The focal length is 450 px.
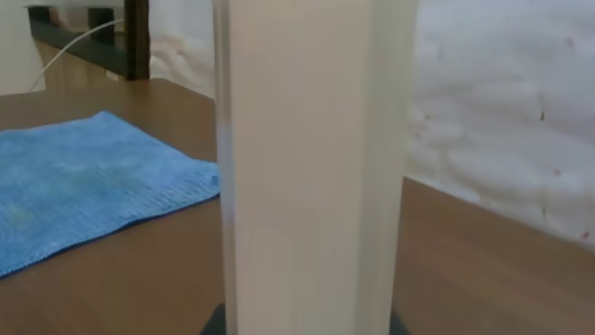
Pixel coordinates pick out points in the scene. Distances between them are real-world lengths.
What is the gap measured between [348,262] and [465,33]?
1.554ft

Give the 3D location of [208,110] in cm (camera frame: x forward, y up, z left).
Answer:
(73.3, 9.2, 14.5)

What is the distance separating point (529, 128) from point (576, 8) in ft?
0.38

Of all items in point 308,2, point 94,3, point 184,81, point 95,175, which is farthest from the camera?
point 94,3

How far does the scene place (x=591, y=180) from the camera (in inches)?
16.46

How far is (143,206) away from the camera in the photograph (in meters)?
0.43

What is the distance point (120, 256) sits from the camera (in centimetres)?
36.2

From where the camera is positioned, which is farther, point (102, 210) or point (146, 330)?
point (102, 210)

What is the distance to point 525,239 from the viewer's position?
437 mm

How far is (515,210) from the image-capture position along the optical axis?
18.58 inches

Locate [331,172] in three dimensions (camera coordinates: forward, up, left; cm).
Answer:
(5.7, -0.1, -0.4)

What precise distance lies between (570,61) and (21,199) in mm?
530

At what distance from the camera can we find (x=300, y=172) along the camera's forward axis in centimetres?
5.7

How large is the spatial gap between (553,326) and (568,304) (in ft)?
0.12

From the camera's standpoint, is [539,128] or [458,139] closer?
[539,128]

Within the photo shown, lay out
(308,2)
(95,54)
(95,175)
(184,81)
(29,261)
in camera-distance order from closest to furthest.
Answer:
(308,2) < (29,261) < (95,175) < (184,81) < (95,54)

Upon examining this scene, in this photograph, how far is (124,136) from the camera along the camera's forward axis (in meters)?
0.59

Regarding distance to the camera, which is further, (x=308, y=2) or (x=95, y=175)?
(x=95, y=175)

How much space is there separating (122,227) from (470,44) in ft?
1.28

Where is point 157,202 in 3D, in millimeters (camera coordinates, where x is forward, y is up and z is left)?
(440, -34, 137)

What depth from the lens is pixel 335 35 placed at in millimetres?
53

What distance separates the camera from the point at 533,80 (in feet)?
1.43

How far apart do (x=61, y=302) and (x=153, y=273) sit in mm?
65
